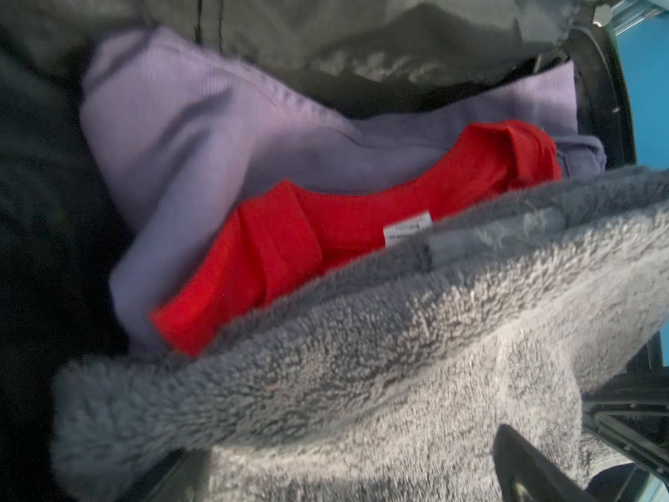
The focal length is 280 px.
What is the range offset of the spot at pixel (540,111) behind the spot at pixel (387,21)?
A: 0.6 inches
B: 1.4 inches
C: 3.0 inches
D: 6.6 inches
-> C
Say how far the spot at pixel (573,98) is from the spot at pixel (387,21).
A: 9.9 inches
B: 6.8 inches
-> B
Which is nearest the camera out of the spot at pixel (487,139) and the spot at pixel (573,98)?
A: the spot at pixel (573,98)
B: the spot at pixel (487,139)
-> B
